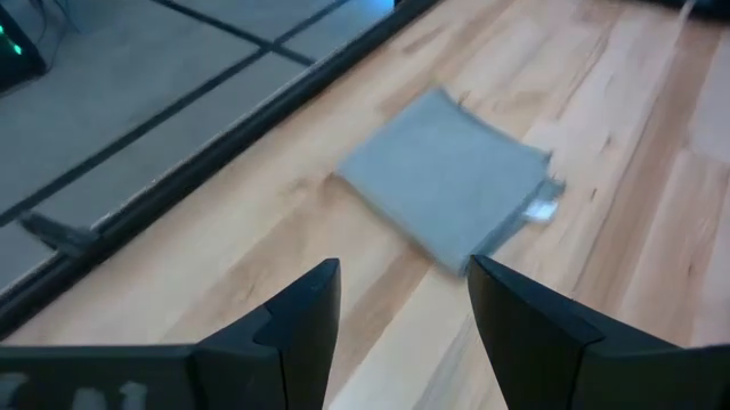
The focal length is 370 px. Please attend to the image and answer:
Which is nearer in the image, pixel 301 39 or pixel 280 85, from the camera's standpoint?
pixel 280 85

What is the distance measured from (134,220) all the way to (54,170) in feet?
5.89

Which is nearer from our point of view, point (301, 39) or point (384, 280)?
point (384, 280)

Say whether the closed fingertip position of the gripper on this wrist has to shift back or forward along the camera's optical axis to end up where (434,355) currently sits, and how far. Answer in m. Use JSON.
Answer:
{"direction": "forward", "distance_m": 0.150}

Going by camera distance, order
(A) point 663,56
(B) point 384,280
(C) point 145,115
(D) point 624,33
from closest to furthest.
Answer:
(B) point 384,280 → (A) point 663,56 → (D) point 624,33 → (C) point 145,115

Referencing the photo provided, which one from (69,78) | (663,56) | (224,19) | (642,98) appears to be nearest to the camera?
(642,98)

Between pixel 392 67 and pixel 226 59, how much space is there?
6.596ft

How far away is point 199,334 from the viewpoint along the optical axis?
27.8cm

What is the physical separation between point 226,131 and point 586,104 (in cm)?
39.9

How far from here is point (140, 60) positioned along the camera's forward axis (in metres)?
2.19

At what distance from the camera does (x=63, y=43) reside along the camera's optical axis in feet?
7.66

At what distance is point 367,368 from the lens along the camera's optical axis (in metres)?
0.26

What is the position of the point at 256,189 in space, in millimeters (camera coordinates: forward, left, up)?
(360, 109, 19)

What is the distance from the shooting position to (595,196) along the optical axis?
335mm

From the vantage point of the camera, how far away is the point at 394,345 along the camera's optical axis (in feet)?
0.87

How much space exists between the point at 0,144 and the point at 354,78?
2.19 m

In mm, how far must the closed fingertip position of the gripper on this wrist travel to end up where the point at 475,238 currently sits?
202

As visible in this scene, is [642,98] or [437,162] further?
[642,98]

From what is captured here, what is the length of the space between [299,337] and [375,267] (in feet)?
0.79

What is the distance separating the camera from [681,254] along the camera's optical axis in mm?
297

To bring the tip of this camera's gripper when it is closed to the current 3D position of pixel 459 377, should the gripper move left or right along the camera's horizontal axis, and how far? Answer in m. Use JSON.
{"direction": "right", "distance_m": 0.052}

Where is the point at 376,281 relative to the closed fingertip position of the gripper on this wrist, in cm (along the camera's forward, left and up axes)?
(18.7, 0.3, -3.9)

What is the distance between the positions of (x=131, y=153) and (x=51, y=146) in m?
0.42

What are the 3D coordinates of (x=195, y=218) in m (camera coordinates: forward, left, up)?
(0.343, 0.161, -0.008)

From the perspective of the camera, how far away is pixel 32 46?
2034 millimetres

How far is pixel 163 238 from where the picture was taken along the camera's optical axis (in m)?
0.33

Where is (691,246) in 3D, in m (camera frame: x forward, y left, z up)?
(0.301, -0.266, -0.031)
